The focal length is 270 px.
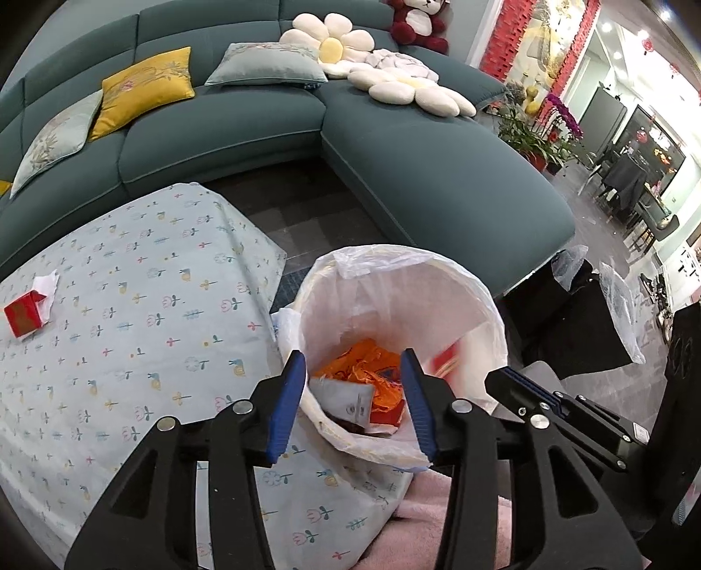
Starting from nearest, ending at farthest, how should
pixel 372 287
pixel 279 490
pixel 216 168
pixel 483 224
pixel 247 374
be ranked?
pixel 279 490
pixel 247 374
pixel 372 287
pixel 483 224
pixel 216 168

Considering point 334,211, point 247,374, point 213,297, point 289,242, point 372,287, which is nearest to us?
point 247,374

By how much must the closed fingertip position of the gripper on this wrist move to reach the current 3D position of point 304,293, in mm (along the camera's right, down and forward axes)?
(-47, -26, 139)

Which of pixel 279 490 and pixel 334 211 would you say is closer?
pixel 279 490

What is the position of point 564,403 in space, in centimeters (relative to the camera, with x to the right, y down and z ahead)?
(13.6, 7.6, 12.0)

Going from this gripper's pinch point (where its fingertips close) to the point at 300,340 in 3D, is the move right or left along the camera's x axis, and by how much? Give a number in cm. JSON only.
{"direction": "left", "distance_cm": 4.8}

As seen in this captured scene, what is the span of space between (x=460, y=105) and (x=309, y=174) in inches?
27.90

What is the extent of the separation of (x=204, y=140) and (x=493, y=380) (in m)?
0.859

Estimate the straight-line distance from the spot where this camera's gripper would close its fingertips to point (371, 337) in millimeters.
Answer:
336

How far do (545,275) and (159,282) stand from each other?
3.215ft

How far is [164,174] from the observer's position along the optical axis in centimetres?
60.9

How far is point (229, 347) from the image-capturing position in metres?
0.251

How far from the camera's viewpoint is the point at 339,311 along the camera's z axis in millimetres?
367

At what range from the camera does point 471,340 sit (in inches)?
13.01

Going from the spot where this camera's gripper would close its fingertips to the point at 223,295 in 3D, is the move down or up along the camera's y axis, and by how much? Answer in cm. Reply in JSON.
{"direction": "up", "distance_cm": 2.3}

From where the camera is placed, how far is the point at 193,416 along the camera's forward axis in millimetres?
205

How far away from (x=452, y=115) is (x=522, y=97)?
1.603 metres

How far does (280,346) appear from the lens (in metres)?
0.239

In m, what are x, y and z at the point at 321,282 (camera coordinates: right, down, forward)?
(-0.032, -0.003, 0.290)

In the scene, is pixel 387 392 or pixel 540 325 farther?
pixel 540 325

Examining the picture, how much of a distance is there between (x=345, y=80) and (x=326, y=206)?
22.64 inches

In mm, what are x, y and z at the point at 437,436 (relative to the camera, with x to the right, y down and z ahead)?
(25, 45, 68)

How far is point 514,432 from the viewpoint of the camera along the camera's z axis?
6.8 centimetres

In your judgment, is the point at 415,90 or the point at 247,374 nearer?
the point at 247,374

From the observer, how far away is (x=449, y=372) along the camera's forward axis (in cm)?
35.9

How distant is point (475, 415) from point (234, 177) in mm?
1220

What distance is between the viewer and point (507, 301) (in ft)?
3.025
